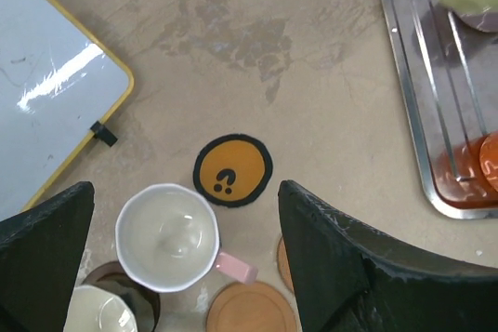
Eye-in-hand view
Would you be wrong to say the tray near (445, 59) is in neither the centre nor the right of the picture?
yes
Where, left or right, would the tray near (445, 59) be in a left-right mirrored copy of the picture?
left
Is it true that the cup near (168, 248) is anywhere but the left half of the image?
no
